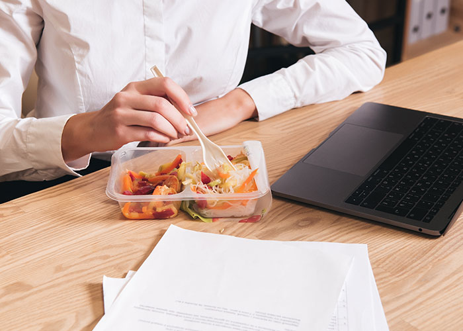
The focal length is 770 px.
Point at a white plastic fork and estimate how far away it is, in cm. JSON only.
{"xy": [206, 143], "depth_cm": 92.8}
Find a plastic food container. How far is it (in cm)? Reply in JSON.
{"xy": [193, 153], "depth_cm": 95.3}
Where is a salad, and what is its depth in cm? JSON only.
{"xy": [194, 183], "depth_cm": 88.2}
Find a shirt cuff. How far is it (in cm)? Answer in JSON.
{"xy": [51, 145], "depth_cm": 98.9}
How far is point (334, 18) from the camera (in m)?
1.26
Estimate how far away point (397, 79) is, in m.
1.26
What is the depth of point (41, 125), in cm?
99.3
